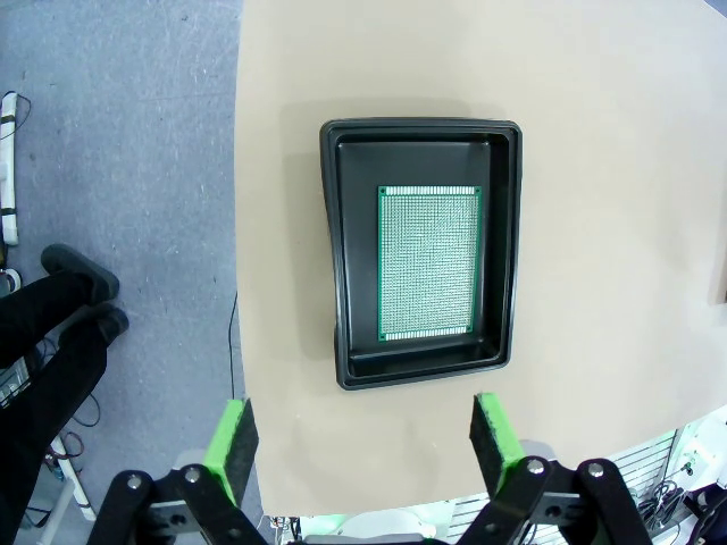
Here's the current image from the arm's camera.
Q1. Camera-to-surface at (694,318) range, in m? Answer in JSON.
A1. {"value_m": 0.397}

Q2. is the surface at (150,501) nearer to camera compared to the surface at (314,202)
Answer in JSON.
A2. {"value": true}

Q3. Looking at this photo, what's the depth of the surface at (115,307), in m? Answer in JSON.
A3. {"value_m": 1.085}

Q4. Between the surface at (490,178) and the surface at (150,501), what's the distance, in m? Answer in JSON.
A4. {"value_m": 0.288}

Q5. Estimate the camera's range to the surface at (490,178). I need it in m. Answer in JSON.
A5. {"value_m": 0.292}

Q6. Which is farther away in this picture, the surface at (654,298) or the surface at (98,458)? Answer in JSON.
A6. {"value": "surface at (98,458)"}

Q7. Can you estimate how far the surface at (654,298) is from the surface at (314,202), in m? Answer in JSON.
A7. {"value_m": 0.371}

